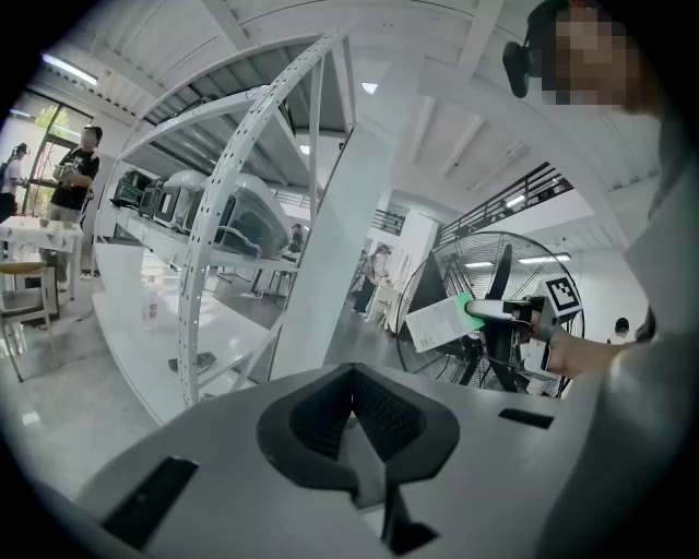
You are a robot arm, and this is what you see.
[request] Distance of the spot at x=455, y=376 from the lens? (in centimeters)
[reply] 60.3
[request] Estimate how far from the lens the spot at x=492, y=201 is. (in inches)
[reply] 121.5
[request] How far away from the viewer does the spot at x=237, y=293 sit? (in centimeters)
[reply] 223.0
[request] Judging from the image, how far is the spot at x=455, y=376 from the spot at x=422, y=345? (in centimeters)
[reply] 58.3
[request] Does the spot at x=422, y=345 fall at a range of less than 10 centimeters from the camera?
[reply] No.
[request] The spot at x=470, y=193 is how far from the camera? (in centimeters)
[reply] 446.2
